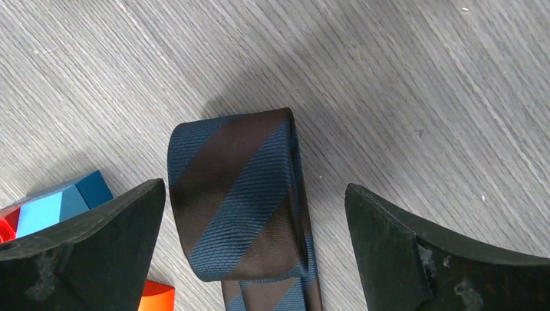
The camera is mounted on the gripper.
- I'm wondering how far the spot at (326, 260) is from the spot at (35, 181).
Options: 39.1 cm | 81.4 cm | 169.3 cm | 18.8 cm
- 18.8 cm
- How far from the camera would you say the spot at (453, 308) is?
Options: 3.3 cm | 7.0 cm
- 7.0 cm
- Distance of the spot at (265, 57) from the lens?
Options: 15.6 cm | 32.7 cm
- 15.6 cm
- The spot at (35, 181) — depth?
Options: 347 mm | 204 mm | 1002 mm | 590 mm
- 204 mm
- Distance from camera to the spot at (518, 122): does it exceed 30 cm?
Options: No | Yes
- No
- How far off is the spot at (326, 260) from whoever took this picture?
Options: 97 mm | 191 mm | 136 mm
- 191 mm
